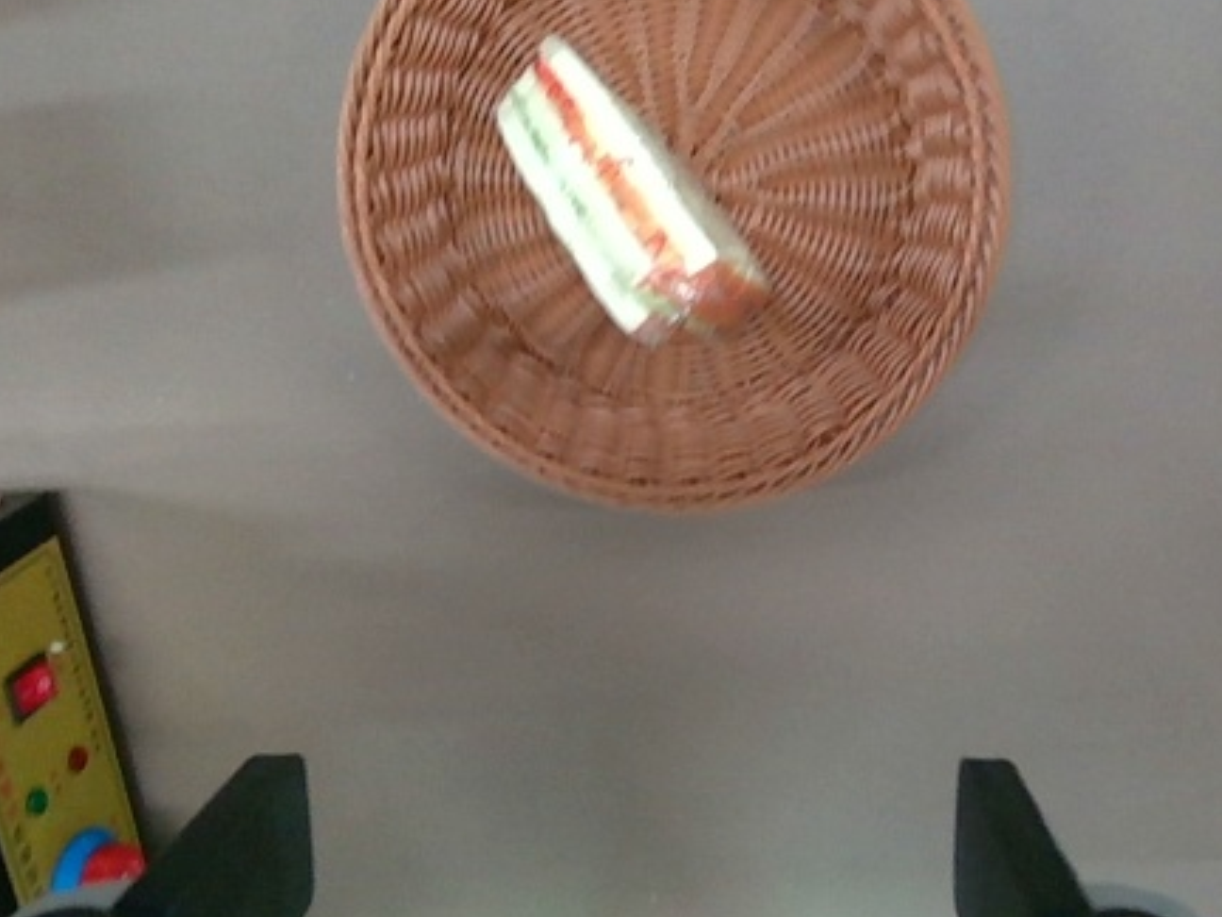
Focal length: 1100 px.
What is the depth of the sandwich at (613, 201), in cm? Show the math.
True span ≈ 5.5 cm
Edge pixels: (561, 243), (669, 156)
Span in the image = √((669 − 561)² + (243 − 156)²) = 139 px
Distance from the camera = focal length × true span / span in the image = 1100 × 5.5 / 139 = 43.5 cm
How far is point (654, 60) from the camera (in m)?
0.497
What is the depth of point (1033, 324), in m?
0.547
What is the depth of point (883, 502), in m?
0.578
